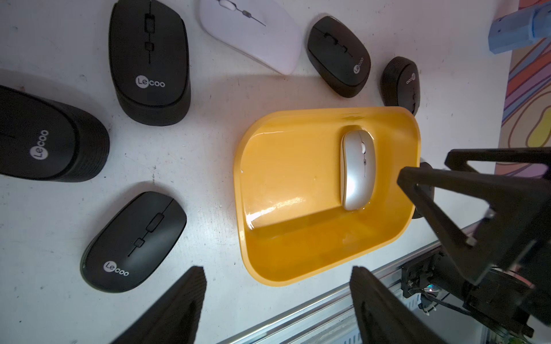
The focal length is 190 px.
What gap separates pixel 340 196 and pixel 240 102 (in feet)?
0.621

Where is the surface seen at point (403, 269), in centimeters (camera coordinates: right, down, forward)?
(25.5, 18.8, 38.2)

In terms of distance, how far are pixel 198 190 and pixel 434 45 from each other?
0.433 m

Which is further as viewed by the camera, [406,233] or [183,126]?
[406,233]

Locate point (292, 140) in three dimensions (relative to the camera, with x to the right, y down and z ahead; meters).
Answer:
(0.021, -0.035, 0.246)

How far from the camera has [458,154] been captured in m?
0.191

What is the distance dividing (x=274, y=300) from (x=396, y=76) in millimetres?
346

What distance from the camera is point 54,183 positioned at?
0.167 meters

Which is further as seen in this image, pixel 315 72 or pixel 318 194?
pixel 318 194

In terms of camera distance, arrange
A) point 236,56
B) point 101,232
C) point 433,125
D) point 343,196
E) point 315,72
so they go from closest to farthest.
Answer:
1. point 101,232
2. point 236,56
3. point 315,72
4. point 343,196
5. point 433,125

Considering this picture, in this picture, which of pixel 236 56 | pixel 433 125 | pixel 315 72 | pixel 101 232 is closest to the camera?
pixel 101 232

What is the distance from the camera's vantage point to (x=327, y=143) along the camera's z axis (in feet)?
0.878

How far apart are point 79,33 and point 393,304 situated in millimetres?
269

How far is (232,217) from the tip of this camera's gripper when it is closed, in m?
0.147

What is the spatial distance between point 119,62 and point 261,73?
5.13 inches

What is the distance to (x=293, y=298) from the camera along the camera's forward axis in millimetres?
289

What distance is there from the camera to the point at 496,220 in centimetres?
11.6

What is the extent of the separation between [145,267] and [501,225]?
0.269 meters

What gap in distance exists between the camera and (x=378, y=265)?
0.356 m

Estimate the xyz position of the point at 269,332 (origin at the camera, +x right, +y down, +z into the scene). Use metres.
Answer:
(-0.009, 0.223, 0.280)

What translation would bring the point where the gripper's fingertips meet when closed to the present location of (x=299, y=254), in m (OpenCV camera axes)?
(0.029, 0.048, 0.142)

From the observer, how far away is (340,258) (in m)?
0.226

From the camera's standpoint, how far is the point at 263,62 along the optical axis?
0.696ft

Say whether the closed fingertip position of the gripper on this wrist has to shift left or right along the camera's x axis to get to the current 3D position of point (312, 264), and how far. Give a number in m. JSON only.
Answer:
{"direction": "right", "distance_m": 0.042}

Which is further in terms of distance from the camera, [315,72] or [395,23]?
[395,23]

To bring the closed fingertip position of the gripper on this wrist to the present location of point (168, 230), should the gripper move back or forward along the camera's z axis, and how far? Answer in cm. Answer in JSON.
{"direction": "forward", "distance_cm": 9.2}

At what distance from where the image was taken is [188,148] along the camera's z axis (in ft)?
0.666
